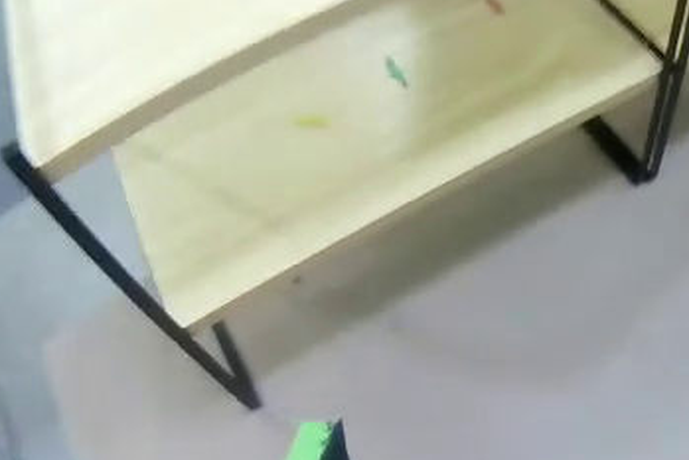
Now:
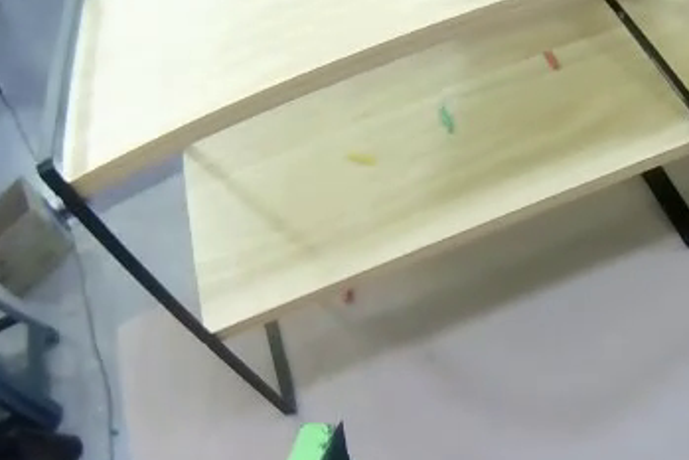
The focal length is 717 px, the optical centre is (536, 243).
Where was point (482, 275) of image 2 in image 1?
[433, 234]
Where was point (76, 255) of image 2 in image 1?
out of view
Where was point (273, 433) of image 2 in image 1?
[241, 430]
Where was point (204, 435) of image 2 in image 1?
[163, 447]
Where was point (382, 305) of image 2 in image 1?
[332, 278]
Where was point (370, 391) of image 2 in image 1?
[337, 371]
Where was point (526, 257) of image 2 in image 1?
[474, 211]
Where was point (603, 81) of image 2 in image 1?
[550, 23]
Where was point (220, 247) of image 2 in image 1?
[170, 235]
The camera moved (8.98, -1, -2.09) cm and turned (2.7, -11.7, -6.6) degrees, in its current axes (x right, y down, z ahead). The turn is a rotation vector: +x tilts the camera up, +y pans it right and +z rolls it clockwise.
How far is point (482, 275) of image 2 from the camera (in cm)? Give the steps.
Match in image 1: (433, 234)
Lens distortion: small
Without the rotation = (433, 234) rotated by (-2.7, 11.7, 6.6) degrees = (580, 264)
Parallax in x = 580 - 482 = 98 px
Pixels from centre = 580 - 536 = 44 px
Depth = (focal length * move right - pixels from centre * move ahead) / parallax = (717 * 8.98 - 44 * (-2.09)) / 98 = (6438.66 - (-91.96)) / 98 = 6530.62 / 98 = 66.6 cm
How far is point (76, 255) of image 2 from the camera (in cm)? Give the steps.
Match in image 1: out of view, so can't triangulate
Estimated depth ~ 174.3 cm
